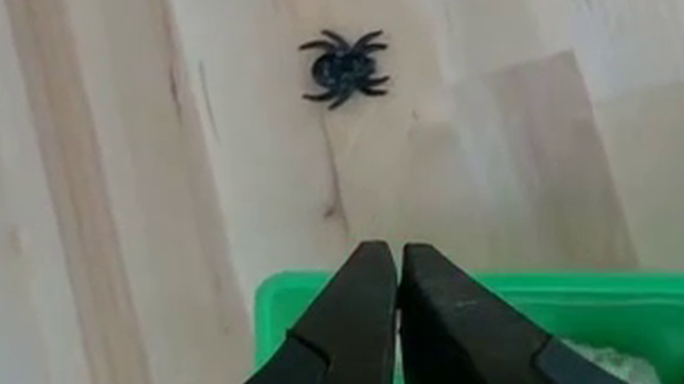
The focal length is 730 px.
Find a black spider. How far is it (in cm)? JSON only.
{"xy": [347, 67], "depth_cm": 25.3}
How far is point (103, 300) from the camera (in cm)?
27.9
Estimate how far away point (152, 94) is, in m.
0.276
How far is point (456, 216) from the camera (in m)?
0.243
